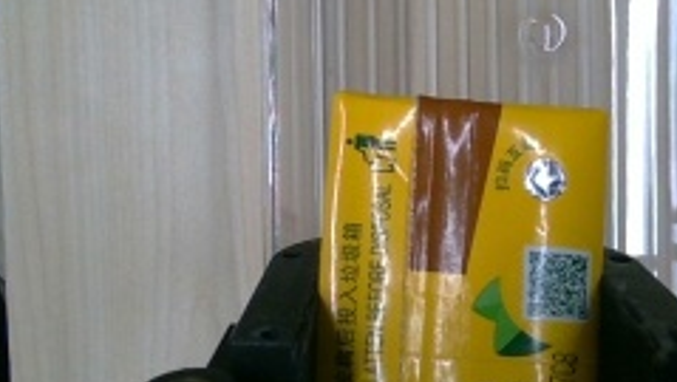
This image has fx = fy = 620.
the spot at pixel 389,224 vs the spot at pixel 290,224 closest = The spot at pixel 389,224
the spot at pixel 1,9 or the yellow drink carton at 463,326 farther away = The spot at pixel 1,9
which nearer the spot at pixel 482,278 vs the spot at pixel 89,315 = The spot at pixel 482,278
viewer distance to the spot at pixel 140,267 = 217mm
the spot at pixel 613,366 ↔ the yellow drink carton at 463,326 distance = 18mm
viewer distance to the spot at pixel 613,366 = 66mm
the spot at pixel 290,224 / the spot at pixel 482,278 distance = 147mm
